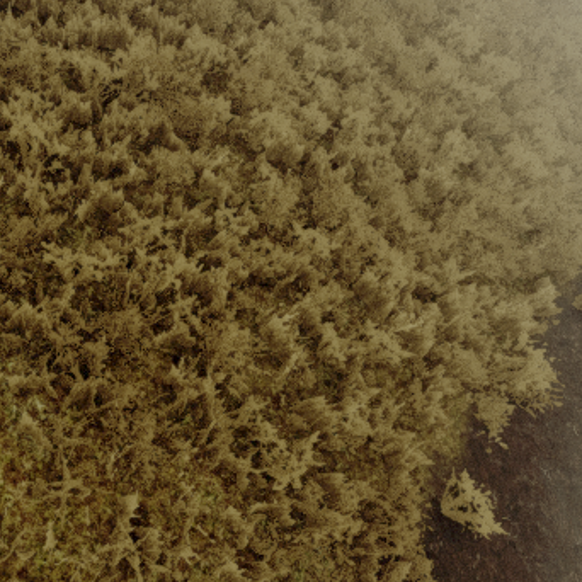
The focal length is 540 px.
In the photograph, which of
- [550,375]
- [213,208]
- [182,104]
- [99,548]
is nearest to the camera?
[99,548]

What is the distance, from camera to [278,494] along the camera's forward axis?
4.56 meters

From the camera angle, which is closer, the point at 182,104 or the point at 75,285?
the point at 75,285

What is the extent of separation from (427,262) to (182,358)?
11.4 feet

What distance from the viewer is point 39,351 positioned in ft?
13.8

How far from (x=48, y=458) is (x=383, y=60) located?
6.96 m

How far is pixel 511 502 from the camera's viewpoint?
608 cm

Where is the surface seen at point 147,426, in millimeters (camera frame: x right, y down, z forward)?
(-1067, 973, 3961)

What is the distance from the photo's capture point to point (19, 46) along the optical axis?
16.8 feet

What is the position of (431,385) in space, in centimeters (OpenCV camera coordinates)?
(140, 95, 588)

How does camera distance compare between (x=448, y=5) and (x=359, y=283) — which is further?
(x=448, y=5)

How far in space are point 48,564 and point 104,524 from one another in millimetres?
433

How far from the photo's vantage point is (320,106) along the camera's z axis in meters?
6.90

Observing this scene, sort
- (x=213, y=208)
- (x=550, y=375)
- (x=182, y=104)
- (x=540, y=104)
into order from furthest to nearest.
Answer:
(x=540, y=104), (x=550, y=375), (x=213, y=208), (x=182, y=104)

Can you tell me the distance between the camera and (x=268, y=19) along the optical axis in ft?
24.3

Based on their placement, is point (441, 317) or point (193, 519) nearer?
point (193, 519)

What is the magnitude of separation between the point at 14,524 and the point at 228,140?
4.35m

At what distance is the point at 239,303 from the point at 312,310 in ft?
2.47

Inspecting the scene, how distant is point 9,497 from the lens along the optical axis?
147 inches

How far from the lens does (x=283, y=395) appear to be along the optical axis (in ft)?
17.0

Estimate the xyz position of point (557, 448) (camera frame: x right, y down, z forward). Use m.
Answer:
(3.01, 1.77, 6.78)

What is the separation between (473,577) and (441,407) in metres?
1.56

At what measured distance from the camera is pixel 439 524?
5.50m
